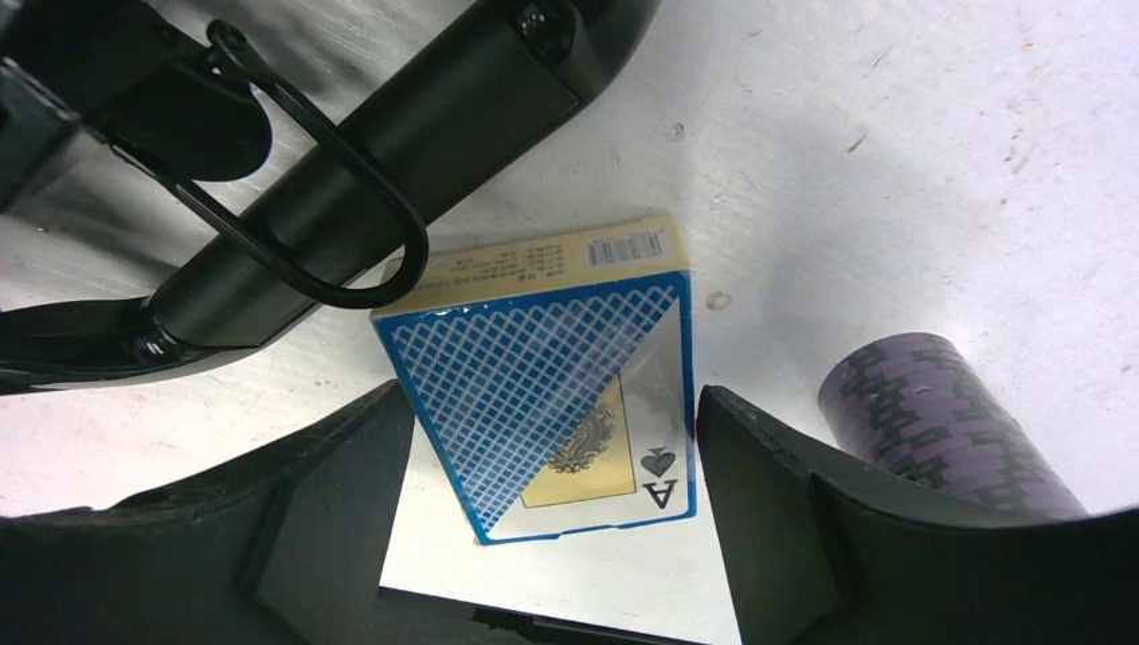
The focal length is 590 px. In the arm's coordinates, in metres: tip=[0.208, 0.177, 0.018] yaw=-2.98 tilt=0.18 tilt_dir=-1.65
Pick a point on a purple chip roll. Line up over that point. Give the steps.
Purple chip roll: pixel (915, 415)
Going straight down, the gripper lands at: (553, 393)
Offset right in the image: about 0.087 m
Offset up in the image: about 0.004 m
Image right, in the arm's axes = (cos(yaw), sin(yaw)) = (cos(-2.98), sin(-2.98)) = (-0.987, -0.161)
Image up, in the arm's axes = (-sin(yaw), cos(yaw)) = (0.161, -0.987)
Move = offset right * image right + offset up * image up = 0.087 * (-0.987, -0.161) + 0.004 * (0.161, -0.987) = (-0.085, -0.018) m
Target = tip + move = (0.208, 0.177) + (-0.085, -0.018) = (0.123, 0.159) m
Length of the move = sqrt((-0.085)^2 + (-0.018)^2) = 0.087 m
Lined up before the move (within 0.02 m)? 0.087 >= 0.02, so no
